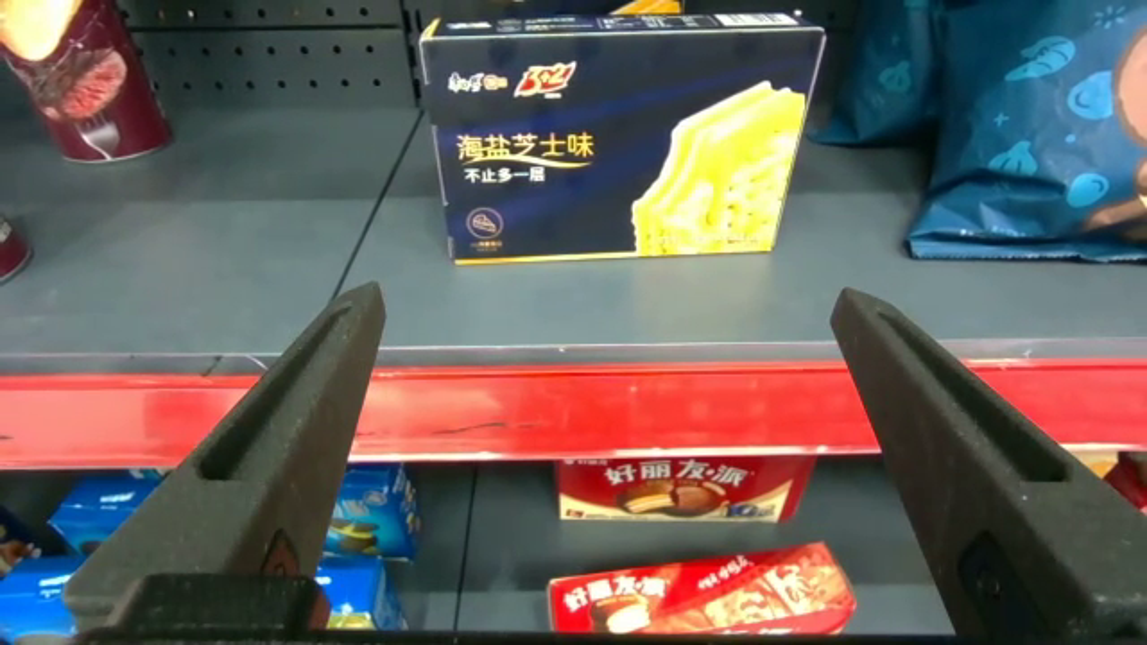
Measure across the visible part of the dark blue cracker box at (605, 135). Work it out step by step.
True span ≈ 15.6 cm
Edge pixels: (435, 142), (801, 129)
Span in the image = √((801 - 435)² + (142 - 129)²) = 366 px
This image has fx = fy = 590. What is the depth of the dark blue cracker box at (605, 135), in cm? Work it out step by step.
Distance from the camera = focal length · true span / span in the image = 590 · 15.6 / 366 = 25.1 cm
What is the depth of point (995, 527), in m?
0.08
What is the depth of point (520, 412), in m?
0.24
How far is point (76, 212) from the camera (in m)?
0.33
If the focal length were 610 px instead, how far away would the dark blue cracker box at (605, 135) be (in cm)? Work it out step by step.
Distance from the camera = focal length · true span / span in the image = 610 · 15.6 / 366 = 26.0 cm
